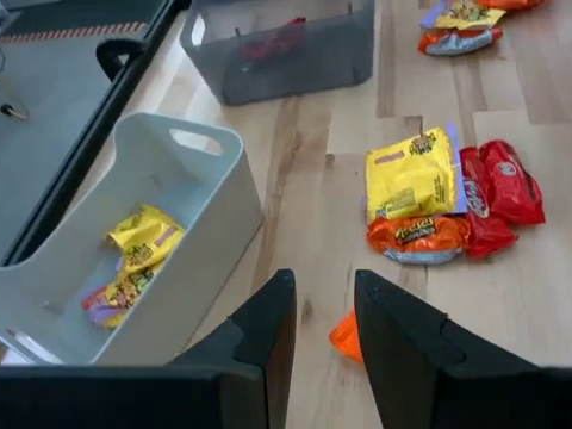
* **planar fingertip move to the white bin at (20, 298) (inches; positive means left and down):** 8.6, 4.1
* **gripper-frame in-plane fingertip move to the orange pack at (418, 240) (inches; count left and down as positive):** -3.2, 2.1
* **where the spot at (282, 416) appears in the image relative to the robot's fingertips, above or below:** below
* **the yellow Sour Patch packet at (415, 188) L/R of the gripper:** right
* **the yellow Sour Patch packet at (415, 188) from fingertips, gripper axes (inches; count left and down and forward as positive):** -3.2, 0.9, 7.1
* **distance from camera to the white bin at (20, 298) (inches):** 11.6
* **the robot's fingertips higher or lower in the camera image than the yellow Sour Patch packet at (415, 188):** lower
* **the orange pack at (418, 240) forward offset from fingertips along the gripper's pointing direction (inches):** 6.2
